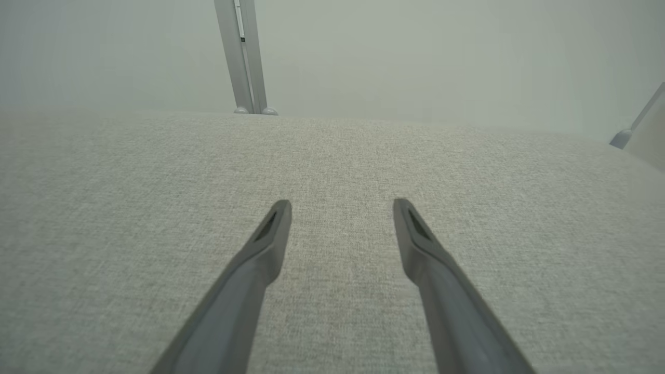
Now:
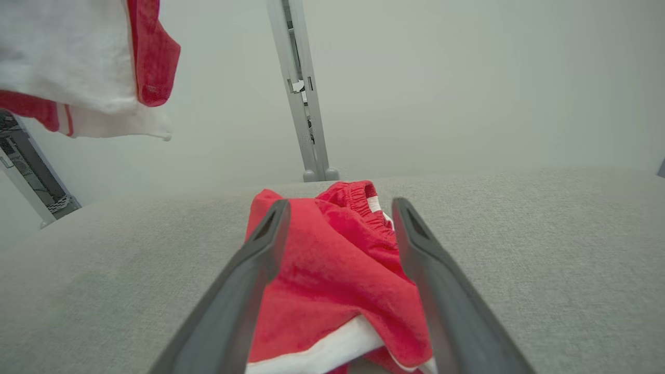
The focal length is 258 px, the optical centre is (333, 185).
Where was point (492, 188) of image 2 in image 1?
[451, 141]
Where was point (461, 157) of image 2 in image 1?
[417, 115]
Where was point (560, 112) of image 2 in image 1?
[526, 77]
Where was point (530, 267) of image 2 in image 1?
[494, 249]
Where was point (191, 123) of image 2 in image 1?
[84, 27]
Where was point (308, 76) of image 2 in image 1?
out of view
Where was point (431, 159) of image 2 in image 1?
[386, 112]
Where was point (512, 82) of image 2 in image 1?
[486, 32]
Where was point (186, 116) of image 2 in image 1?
[76, 17]
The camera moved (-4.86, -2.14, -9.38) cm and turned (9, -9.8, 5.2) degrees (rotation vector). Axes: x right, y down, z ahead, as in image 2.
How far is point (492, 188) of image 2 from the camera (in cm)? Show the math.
In image 1: (451, 141)
Lens distortion: small
Without the rotation = (451, 141) rotated by (-9, 9.8, -5.2) degrees = (503, 166)
Disparity in y = 166 − 188 = -22 px
Pixels from centre = 166 − 185 = -19 px
Depth = (focal length × move down − pixels from centre × move ahead) / disparity = (258 × (-2.14) − (-19) × (-9.38)) / (-22) = (-552.12 − 178.22) / (-22) = -730.34 / (-22) = 33.2 cm
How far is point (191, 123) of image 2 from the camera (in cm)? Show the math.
In image 1: (84, 27)
Lens distortion: too large to triangulate
Depth by eye ≈ 75.3 cm
